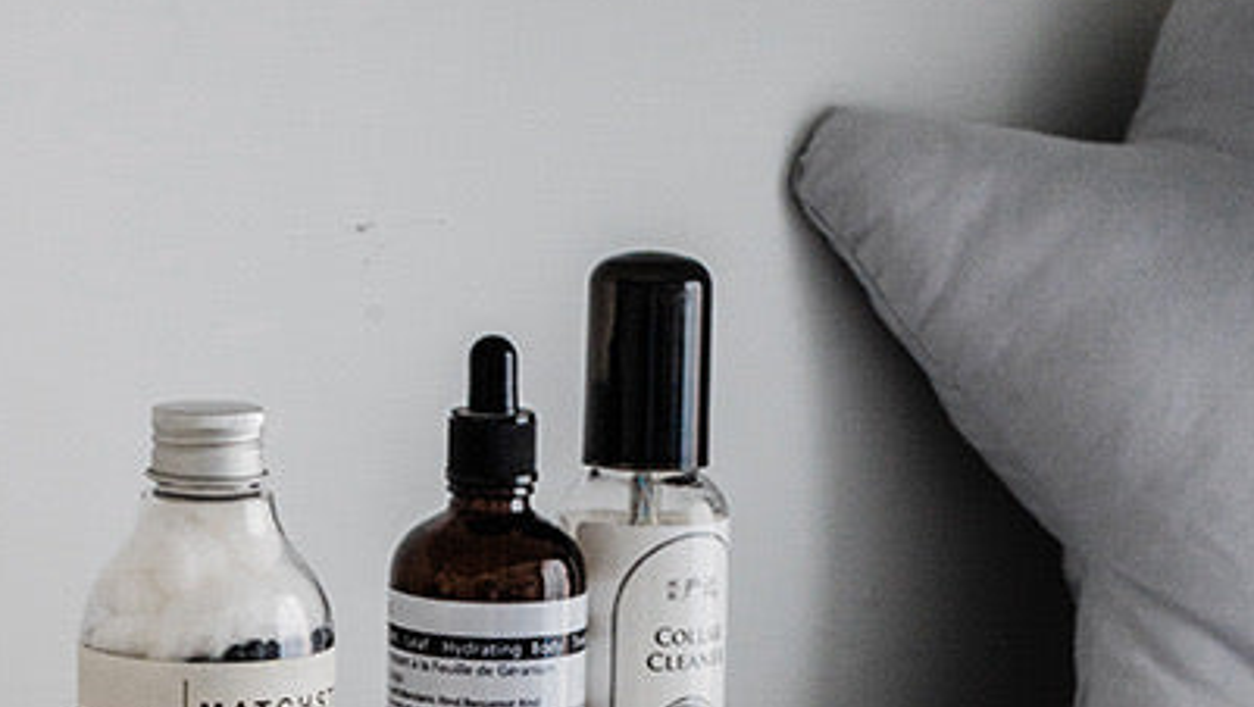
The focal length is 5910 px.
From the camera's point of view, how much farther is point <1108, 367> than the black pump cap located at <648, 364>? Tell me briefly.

0.31m more distance.

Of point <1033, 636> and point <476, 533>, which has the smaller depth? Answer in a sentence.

That would be point <476, 533>.

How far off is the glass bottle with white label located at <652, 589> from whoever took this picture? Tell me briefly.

Approximately 1.45m.

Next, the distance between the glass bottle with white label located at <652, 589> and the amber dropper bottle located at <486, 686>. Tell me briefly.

Estimated: 0.06m.

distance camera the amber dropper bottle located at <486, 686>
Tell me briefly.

1.41m, roughly.

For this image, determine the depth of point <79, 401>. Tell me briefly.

1.56m or so.

